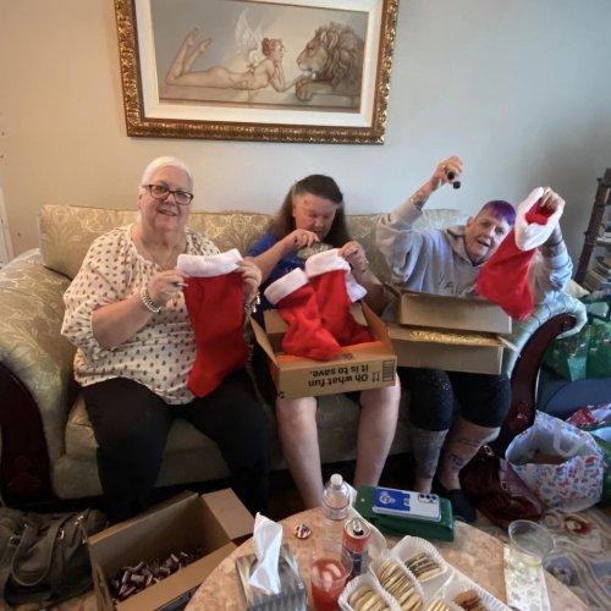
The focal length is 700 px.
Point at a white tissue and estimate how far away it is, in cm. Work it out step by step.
Location: (267, 555)
Endpoints: (265, 517), (267, 593)
Size in pixels = √((267 − 265)² + (593 − 517)²) = 76 px
Physical size ≈ 15.7 cm
Distance from the camera = focal length × physical size ÷ size in pixels = 700 × 15.7 ÷ 76 = 144.6 cm
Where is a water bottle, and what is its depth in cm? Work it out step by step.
Location: (335, 512)
Endpoints: (331, 550), (337, 473)
Size in pixels = √((337 − 331)² + (550 − 473)²) = 77 px
Physical size ≈ 17.6 cm
Distance from the camera = focal length × physical size ÷ size in pixels = 700 × 17.6 ÷ 77 = 160.0 cm
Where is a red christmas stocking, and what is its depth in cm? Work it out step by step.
Location: (214, 318)
Endpoints: (213, 254), (215, 387)
Size in pixels = √((215 − 213)² + (387 − 254)²) = 133 px
Physical size ≈ 39.1 cm
Distance from the camera = focal length × physical size ÷ size in pixels = 700 × 39.1 ÷ 133 = 205.8 cm
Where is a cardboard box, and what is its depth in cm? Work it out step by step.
Location: (332, 370)
Endpoints: (269, 359), (396, 362)
Size in pixels = √((396 − 269)² + (362 − 359)²) = 127 px
Physical size ≈ 36.3 cm
Distance from the camera = focal length × physical size ÷ size in pixels = 700 × 36.3 ÷ 127 = 200.1 cm
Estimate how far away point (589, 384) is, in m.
2.675
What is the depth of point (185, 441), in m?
2.109
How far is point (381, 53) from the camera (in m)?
2.667
